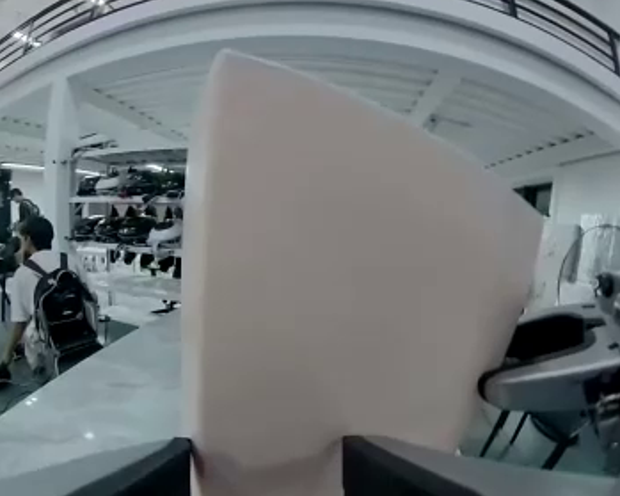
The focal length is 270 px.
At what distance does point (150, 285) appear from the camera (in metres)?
2.297

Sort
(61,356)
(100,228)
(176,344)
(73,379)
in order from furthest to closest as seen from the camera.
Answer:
1. (100,228)
2. (61,356)
3. (176,344)
4. (73,379)

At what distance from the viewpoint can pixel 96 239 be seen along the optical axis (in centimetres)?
202.9

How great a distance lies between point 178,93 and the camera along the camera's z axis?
3.124 m

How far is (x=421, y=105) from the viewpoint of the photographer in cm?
292.8

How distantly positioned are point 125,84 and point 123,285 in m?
2.502

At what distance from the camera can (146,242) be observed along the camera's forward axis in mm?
2047

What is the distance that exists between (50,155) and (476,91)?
13.642ft

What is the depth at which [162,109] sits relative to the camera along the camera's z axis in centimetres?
359.0

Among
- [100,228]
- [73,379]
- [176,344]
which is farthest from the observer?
[100,228]

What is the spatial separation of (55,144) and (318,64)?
8.617ft

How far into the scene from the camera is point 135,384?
35.5cm

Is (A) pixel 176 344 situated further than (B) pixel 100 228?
No

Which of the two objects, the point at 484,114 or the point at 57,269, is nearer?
the point at 57,269

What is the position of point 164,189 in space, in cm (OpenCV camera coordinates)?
(-115.3, -51.7, 200.5)

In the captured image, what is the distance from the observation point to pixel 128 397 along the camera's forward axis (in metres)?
0.320

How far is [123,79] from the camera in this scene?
2.559 meters

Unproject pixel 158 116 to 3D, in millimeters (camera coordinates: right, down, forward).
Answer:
(-2312, -2227, 3841)

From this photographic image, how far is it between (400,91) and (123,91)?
10.899ft

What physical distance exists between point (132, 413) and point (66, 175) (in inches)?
112.05

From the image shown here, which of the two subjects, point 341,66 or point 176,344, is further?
point 341,66

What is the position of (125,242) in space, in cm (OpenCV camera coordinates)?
(-159.0, -10.7, 202.9)

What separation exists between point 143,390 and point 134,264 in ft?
9.606
